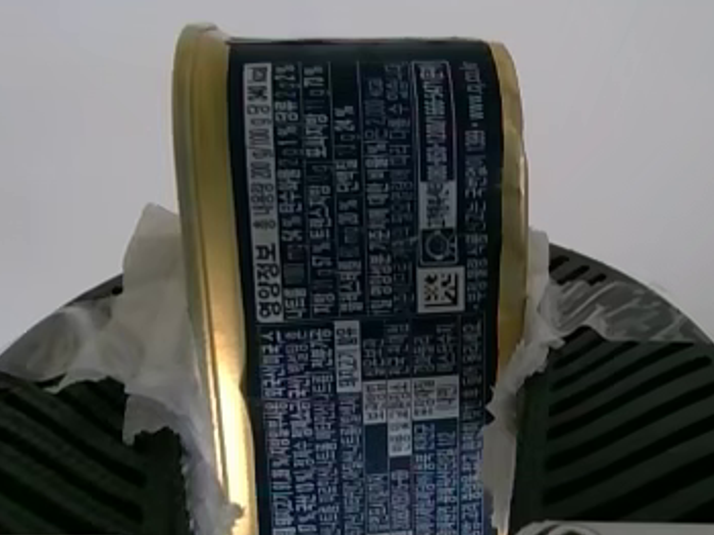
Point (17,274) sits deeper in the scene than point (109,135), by 0.225 m.
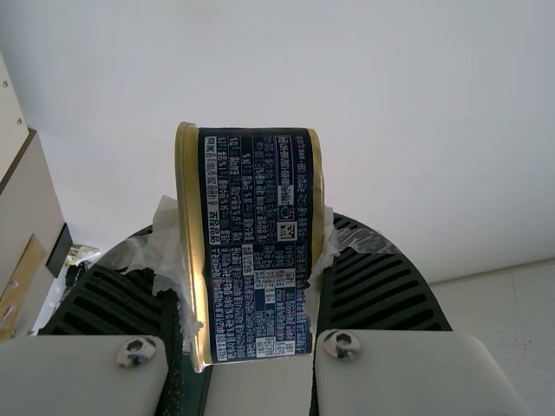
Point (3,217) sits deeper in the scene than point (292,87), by 0.175 m.
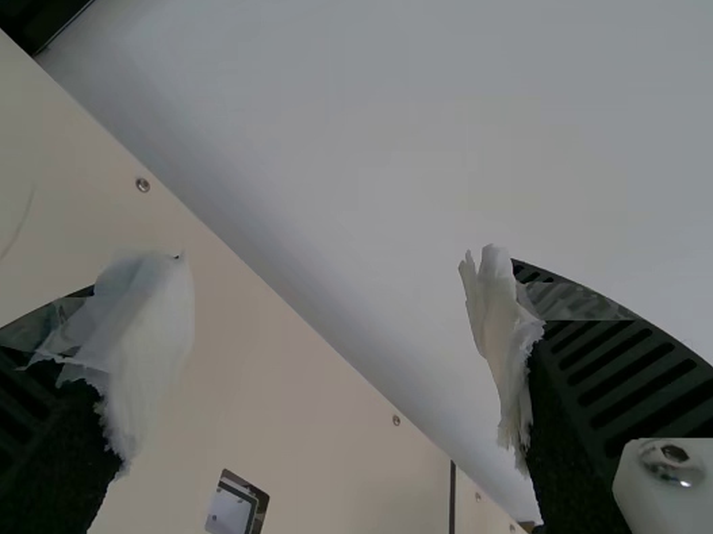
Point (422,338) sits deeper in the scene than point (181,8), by 0.239 m.
